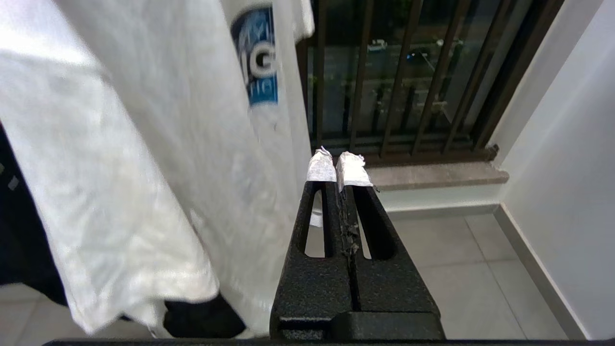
Query: Depth reading at the spot at pixel (481, 263)? In centimetres, please. No need to be exact. Tell me briefly.
Result: The distance from the camera to the spot at pixel (481, 263) is 119 centimeters.
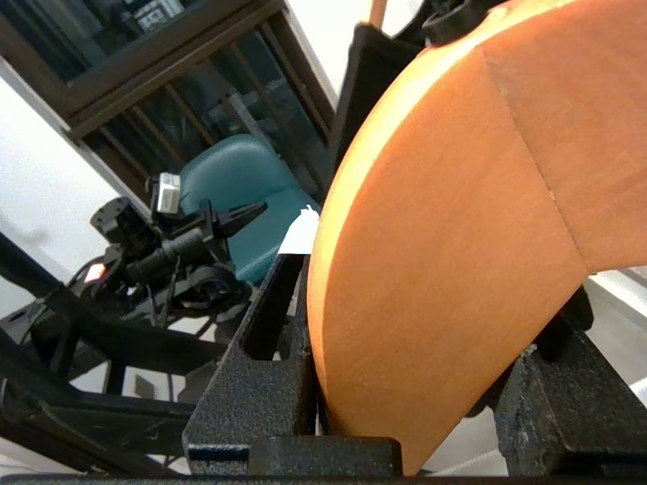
Query: Depth reading at the spot at pixel (89, 161)? In centimetres, please. No need to be exact. Tell me briefly.
Result: The distance from the camera to the spot at pixel (89, 161) is 147 centimeters.
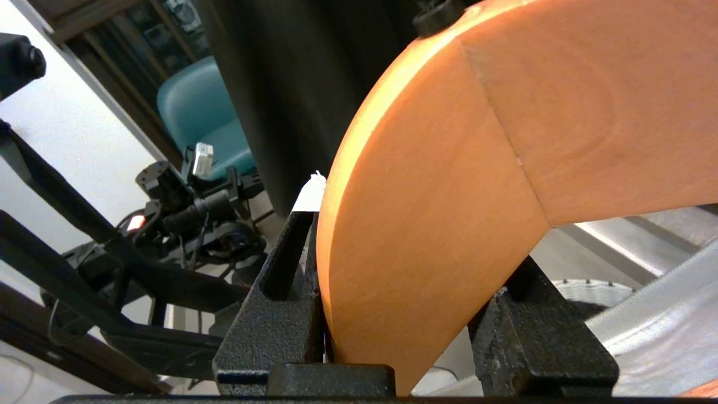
Query: Depth reading at the black stand near (185, 213)? In centimetres, please. No need to be exact. Tell me briefly.
Result: The distance from the camera to the black stand near (185, 213) is 59 centimeters.
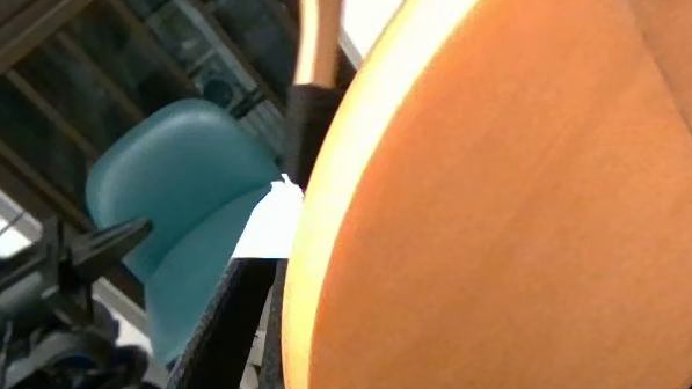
Query: Depth reading at the spot at pixel (63, 39)? In centimetres, please. No need to be exact. Tell me briefly.
Result: The distance from the camera to the spot at pixel (63, 39) is 160 centimeters.
